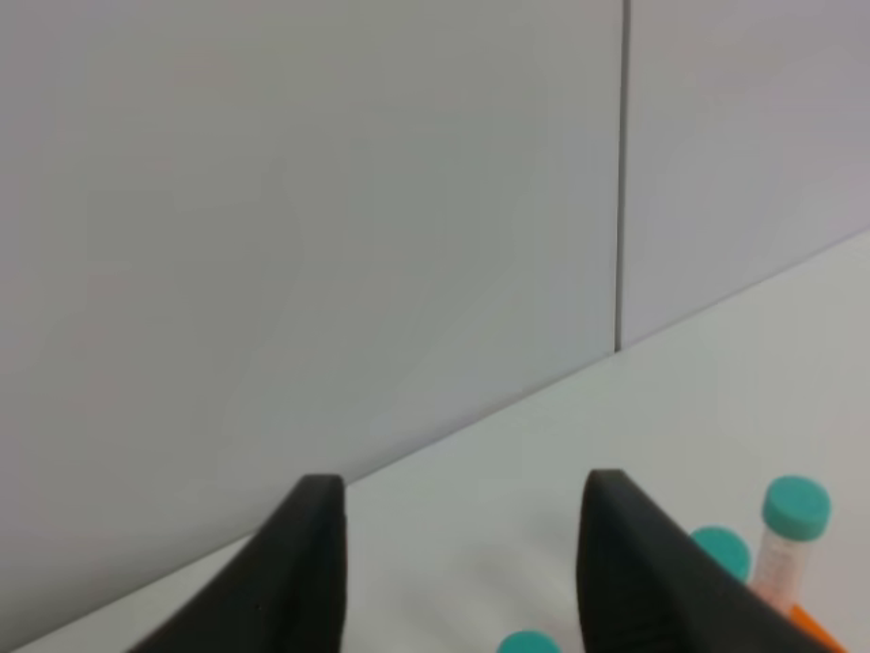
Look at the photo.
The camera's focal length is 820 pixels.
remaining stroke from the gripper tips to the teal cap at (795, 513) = 5 inches.
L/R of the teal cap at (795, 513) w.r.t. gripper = Right.
